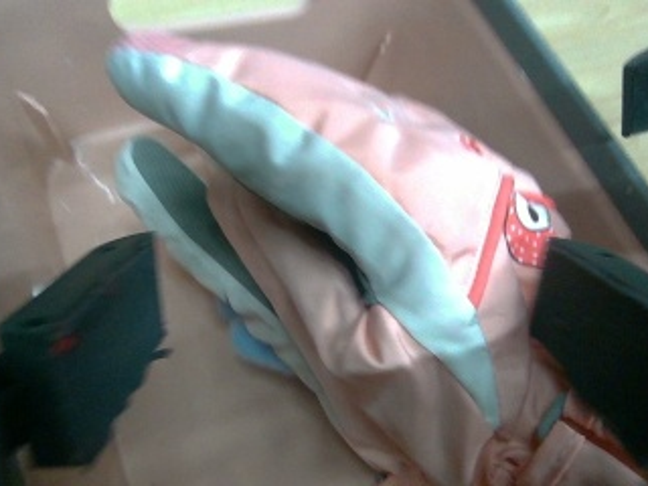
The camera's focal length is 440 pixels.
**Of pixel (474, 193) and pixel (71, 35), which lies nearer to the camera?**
Pixel (474, 193).

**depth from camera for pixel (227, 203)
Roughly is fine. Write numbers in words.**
Eleven centimetres.

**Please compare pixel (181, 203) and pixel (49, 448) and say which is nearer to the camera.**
Pixel (49, 448).

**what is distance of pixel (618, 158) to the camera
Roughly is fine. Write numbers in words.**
Fifteen centimetres.

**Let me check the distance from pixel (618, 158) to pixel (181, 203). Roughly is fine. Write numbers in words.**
Fourteen centimetres.

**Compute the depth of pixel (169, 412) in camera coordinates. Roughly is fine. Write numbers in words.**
Sixteen centimetres.

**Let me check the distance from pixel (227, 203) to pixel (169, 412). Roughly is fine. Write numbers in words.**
Ten centimetres.

